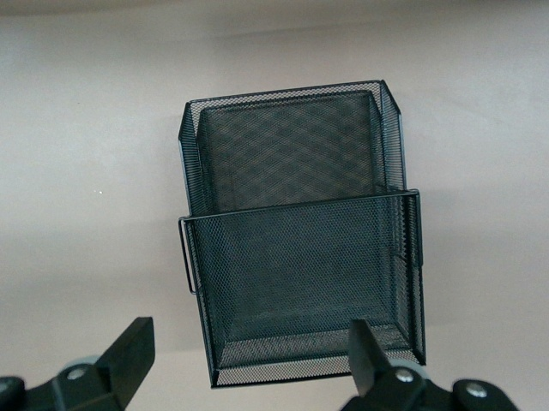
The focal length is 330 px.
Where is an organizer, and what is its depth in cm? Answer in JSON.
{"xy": [283, 261], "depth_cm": 49.0}
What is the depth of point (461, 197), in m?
0.50
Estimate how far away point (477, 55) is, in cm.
46.8
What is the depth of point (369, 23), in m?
0.46
